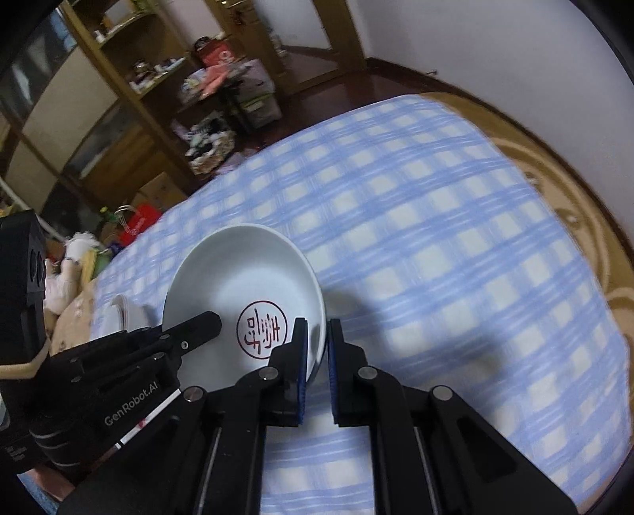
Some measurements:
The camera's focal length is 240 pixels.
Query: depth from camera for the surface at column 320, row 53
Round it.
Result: about 139 cm
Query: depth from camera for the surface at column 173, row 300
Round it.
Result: about 14 cm
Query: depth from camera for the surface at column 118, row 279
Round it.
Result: about 42 cm
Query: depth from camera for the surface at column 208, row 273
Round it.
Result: about 16 cm
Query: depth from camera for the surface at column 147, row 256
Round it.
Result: about 40 cm
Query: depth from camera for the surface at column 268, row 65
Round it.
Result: about 132 cm
